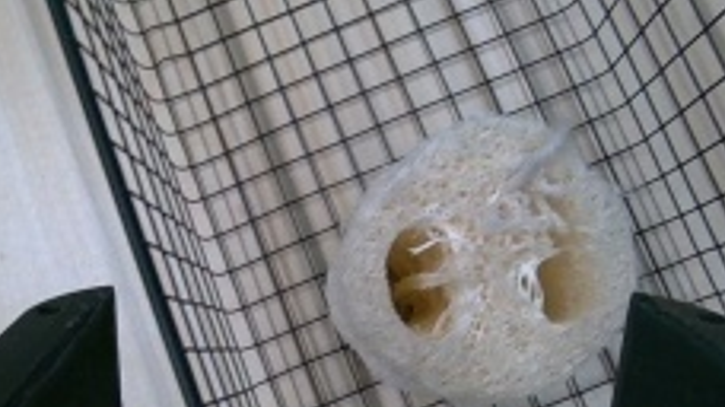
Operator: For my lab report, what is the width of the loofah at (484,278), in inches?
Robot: about 2.5in
